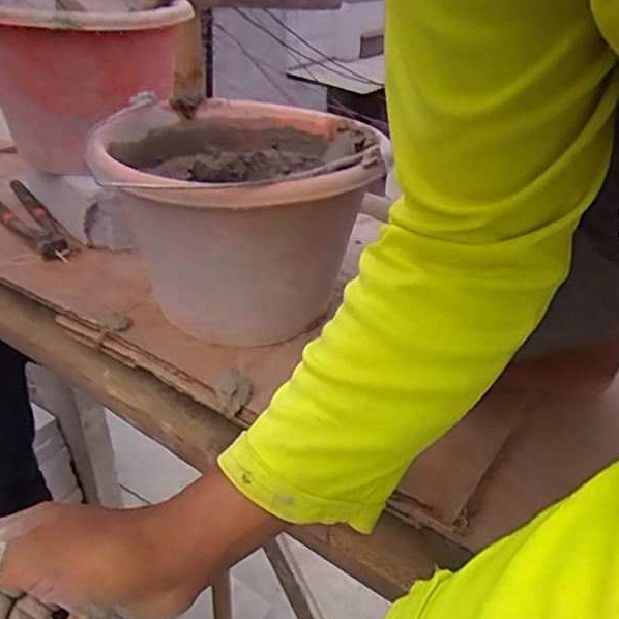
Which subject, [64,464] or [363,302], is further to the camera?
[64,464]

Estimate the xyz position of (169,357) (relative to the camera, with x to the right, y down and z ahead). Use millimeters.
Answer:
(-114, 39, 482)

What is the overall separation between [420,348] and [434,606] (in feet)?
0.389

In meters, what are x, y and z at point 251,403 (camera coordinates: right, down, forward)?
(-0.044, 0.070, 0.439)

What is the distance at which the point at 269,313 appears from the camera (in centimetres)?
47.4

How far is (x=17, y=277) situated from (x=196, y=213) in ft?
0.927

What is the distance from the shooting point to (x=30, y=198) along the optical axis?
70.9 centimetres

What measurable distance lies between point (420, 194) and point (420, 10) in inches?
3.05

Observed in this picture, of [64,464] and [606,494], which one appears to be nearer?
[606,494]

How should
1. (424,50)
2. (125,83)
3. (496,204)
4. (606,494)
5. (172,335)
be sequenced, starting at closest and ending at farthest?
(606,494)
(424,50)
(496,204)
(172,335)
(125,83)

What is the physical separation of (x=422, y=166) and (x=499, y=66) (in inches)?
2.13

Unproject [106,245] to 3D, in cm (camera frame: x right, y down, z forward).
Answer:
(-22.0, -6.9, 64.2)

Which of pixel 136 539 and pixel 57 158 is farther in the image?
pixel 57 158

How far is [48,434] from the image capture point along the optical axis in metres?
2.414

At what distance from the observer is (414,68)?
9.40 inches

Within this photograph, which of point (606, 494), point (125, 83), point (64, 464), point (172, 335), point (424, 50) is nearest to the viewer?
point (606, 494)

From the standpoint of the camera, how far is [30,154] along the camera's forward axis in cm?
61.1

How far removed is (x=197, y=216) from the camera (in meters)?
0.401

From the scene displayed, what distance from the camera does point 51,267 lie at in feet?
2.020

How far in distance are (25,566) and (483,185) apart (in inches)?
10.27

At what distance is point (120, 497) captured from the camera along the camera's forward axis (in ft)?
8.674

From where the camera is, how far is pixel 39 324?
23.35 inches

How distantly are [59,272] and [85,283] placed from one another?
0.046 m
